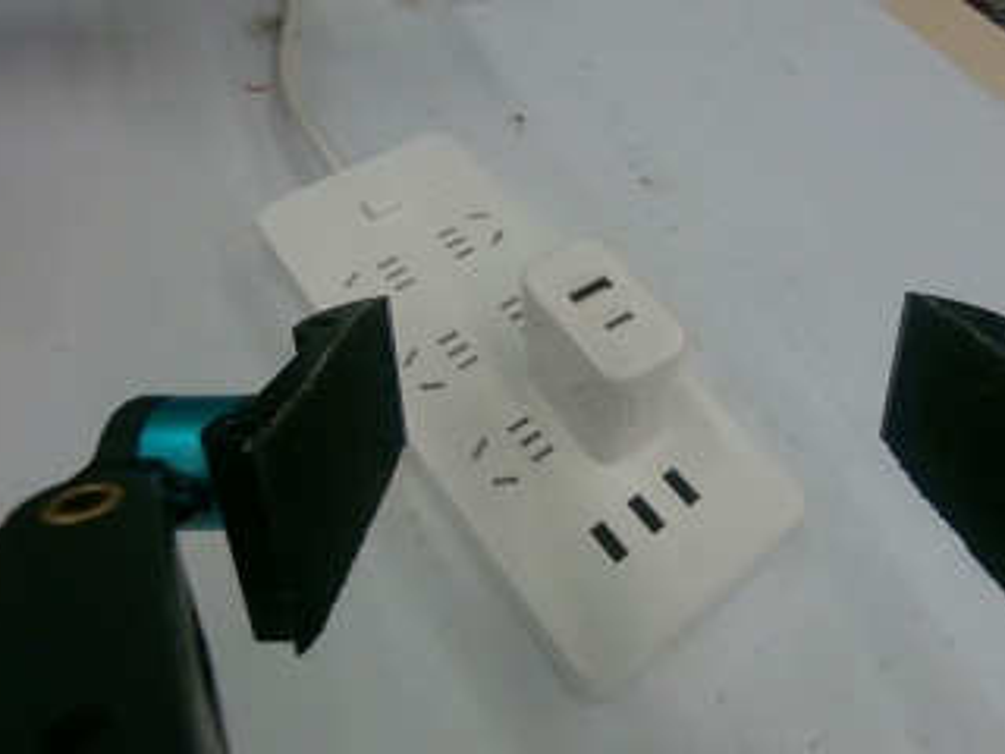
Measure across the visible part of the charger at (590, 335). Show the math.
True size ~ 5.9 cm
Edges: (534, 265), (662, 424)
Size in pixels = sqrt((662 - 534)**2 + (424 - 265)**2) = 204 px
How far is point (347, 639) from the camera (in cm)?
20.6
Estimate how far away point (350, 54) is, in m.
0.355
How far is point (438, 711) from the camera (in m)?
0.196
